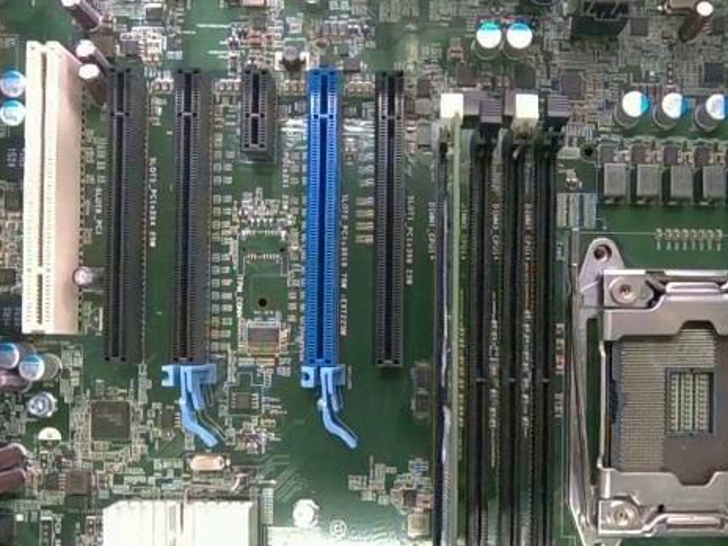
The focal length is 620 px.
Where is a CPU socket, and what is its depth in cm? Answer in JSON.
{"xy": [695, 440], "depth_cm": 19.6}
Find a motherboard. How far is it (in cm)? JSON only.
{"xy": [364, 269], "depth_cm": 19.7}
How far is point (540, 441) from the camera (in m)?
0.195
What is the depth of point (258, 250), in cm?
19.6
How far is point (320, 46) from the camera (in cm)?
19.7
